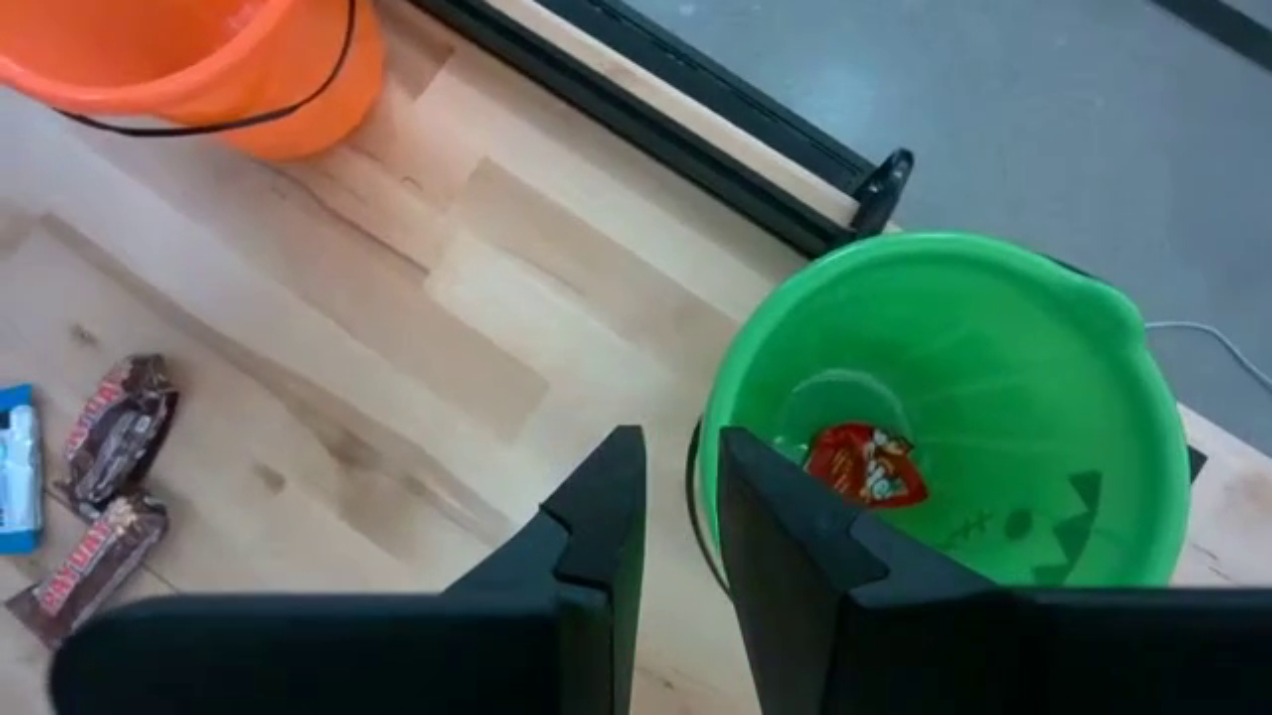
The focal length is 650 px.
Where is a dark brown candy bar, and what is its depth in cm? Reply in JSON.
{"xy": [60, 602], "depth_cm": 34.9}
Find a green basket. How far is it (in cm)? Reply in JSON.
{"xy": [935, 336], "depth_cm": 30.3}
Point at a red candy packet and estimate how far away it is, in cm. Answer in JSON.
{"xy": [859, 455], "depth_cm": 32.3}
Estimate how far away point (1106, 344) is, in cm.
23.0
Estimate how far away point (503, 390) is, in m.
0.369
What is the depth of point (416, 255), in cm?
37.9
